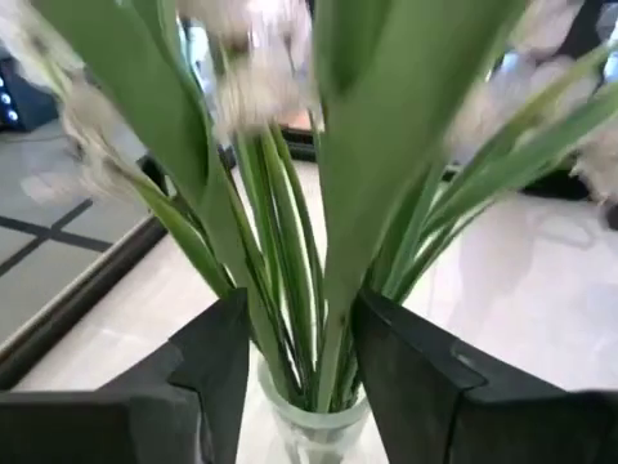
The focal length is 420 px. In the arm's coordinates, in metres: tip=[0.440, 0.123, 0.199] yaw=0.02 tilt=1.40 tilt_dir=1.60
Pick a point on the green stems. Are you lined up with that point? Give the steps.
Green stems: at (289, 258)
Spot straight below the gripper: (300, 308)
Error right in the picture ≈ -0.002 m
Error up in the picture ≈ 0.014 m
Picture right, in the arm's axes = (cos(yaw), sin(yaw)) = (cos(0.02), sin(0.02)) = (1.000, 0.020)
Picture up, in the arm's axes = (-sin(yaw), cos(yaw)) = (-0.020, 1.000)
Move = error right * picture right + error up * picture up = -0.002 * (1.000, 0.020) + 0.014 * (-0.020, 1.000) = (-0.002, 0.014) m
Goal = tip + move = (0.440, 0.123) + (-0.002, 0.014) = (0.438, 0.137) m
Distance to move = sqrt((-0.002)^2 + 0.014^2) = 0.014 m
Lined up (within 0.02 m)? 0.014 < 0.02, so yes
